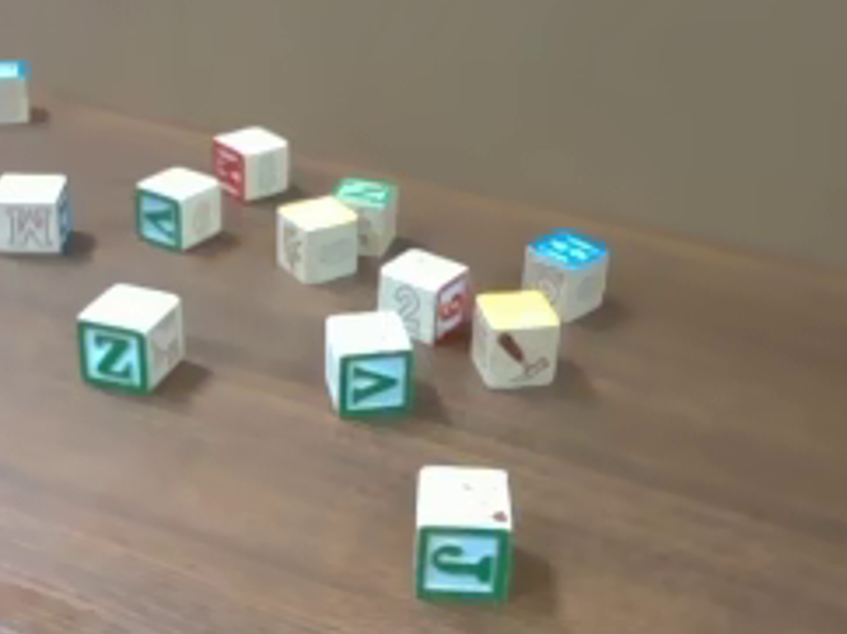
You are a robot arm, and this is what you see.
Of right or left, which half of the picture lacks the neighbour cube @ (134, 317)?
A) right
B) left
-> A) right
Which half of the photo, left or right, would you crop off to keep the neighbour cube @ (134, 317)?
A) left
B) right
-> B) right
